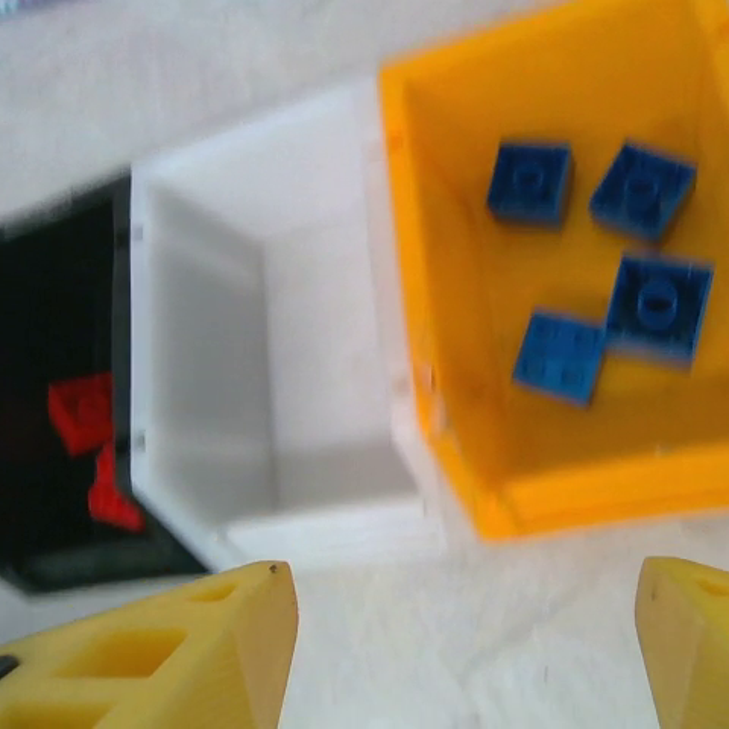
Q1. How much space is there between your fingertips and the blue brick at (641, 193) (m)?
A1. 0.194 meters from the fingertips.

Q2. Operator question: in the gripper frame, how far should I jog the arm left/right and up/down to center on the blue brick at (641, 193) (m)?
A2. It's 0.073 meters to the right and 0.029 meters up in the gripper's frame.

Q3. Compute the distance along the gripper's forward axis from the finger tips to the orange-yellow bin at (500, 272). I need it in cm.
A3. It's 19.5 centimeters.

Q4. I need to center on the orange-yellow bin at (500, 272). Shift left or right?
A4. From what I can see, right.

